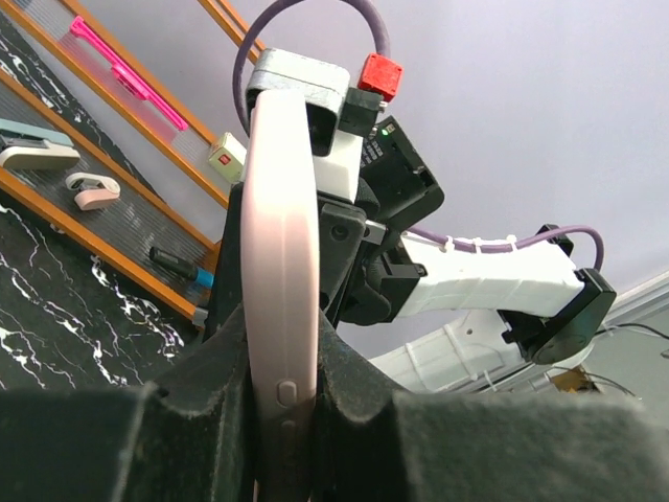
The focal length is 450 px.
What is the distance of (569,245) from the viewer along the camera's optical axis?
0.475m

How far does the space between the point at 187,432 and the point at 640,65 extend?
0.800 metres

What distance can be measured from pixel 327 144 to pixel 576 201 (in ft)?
2.131

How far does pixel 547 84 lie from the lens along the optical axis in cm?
67.6

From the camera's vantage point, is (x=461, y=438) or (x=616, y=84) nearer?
(x=461, y=438)

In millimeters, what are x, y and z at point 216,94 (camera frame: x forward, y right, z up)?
(713, -190, 252)

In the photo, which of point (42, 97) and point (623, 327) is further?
point (623, 327)

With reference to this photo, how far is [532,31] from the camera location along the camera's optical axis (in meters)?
0.649

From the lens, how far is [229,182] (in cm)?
58.4

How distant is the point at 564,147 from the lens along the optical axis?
71.1 centimetres

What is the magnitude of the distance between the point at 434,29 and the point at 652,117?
1.099 feet

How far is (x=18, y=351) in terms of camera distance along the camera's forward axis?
0.372 m

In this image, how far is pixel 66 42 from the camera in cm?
43.7

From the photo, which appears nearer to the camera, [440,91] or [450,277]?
[450,277]

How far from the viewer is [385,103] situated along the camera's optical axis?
20.7cm

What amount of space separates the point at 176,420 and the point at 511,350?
0.506m

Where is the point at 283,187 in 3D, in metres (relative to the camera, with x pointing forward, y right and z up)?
(0.075, -0.009, 0.010)

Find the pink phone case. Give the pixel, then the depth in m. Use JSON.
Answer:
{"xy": [279, 261], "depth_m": 0.069}
